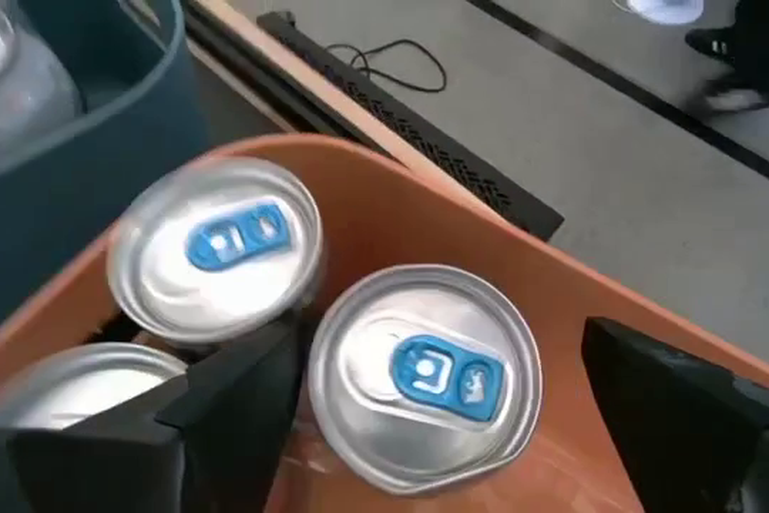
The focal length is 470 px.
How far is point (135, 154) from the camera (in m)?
0.179
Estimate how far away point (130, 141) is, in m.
0.172
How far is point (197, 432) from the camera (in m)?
0.061
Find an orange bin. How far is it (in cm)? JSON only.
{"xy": [398, 221], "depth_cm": 16.3}
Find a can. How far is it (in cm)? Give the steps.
Location: (426, 369)
Endpoints: (312, 404), (536, 348)
Size in pixels = √((536 - 312)² + (404 - 348)²) = 231 px
Real size ≈ 4.9 cm
Depth = focal length × real size / size in pixels = 470 × 4.9 / 231 = 10.0 cm
